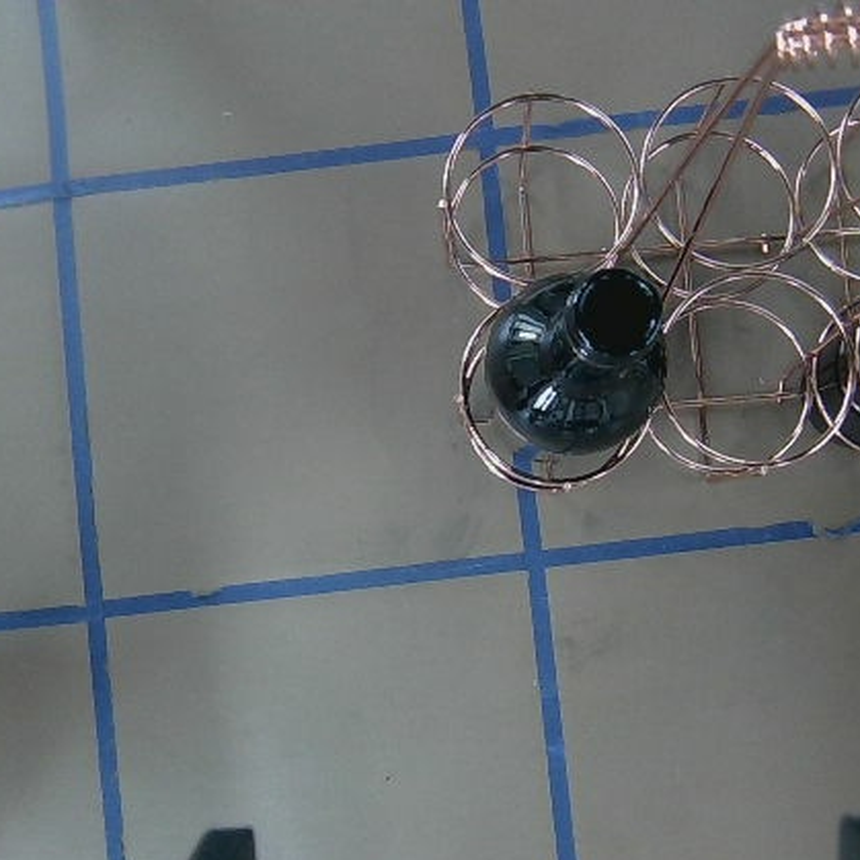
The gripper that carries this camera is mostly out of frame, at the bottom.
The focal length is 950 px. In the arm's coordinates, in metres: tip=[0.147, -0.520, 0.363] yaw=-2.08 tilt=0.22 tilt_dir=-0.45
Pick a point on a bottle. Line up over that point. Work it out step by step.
Bottle: at (592, 401)
Spot straight below the gripper: (506, 672)
Gap right in the picture ~ 0.030 m
Gap up in the picture ~ 0.111 m
Picture right, in the arm's axes = (cos(yaw), sin(yaw)) = (cos(-2.08), sin(-2.08)) = (-0.487, -0.873)
Picture up, in the arm's axes = (-sin(yaw), cos(yaw)) = (0.873, -0.487)
Move = gap right * picture right + gap up * picture up = 0.030 * (-0.487, -0.873) + 0.111 * (0.873, -0.487) = (0.082, -0.080) m
Target = tip + move = (0.147, -0.520) + (0.082, -0.080) = (0.229, -0.600) m
Distance to move = sqrt(0.082**2 + (-0.080)**2) = 0.115 m
Lined up before the move (within 0.02 m)? 0.115 >= 0.02, so no
